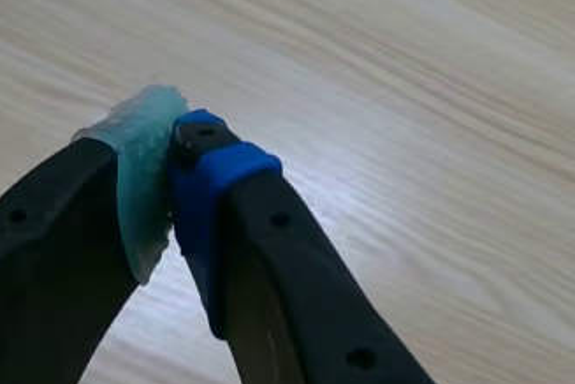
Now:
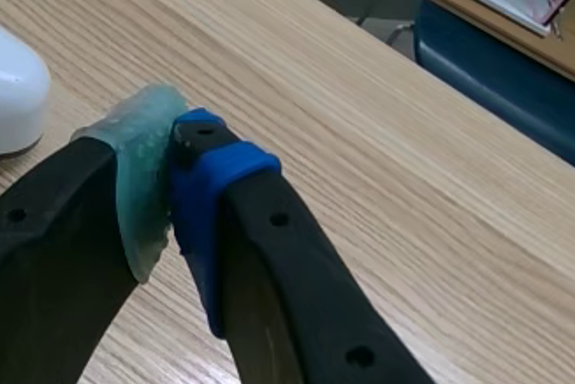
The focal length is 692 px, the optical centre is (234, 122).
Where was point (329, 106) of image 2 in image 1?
out of view
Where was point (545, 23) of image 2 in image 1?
out of view
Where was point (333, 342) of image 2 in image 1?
on the gripper
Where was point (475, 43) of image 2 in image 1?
out of view
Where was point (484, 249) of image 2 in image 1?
out of view
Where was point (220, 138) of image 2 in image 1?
on the gripper
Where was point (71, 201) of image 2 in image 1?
on the gripper
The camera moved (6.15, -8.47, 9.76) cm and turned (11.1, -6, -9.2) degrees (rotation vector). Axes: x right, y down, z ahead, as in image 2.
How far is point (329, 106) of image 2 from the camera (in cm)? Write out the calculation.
In image 1: out of view, so can't triangulate
Depth ≈ 36.0 cm
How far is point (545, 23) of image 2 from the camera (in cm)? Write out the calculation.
In image 1: out of view, so can't triangulate
Depth ≈ 100.9 cm
